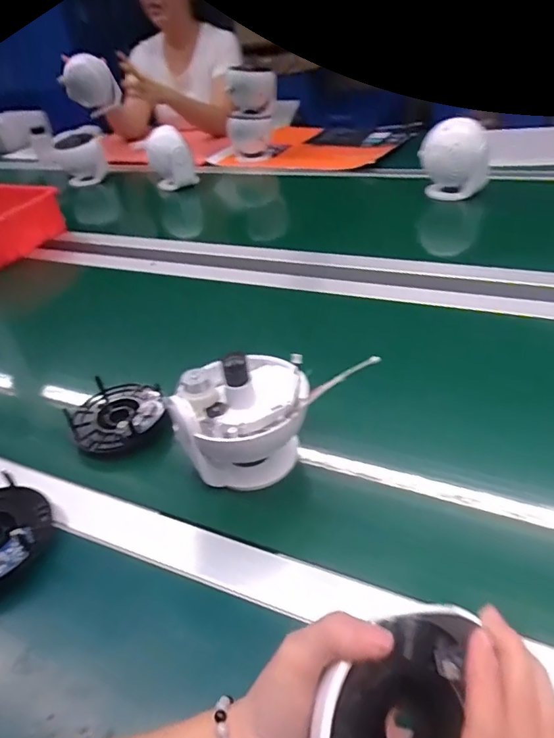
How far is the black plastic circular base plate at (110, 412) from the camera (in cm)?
52.7
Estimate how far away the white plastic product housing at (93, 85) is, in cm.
127.2
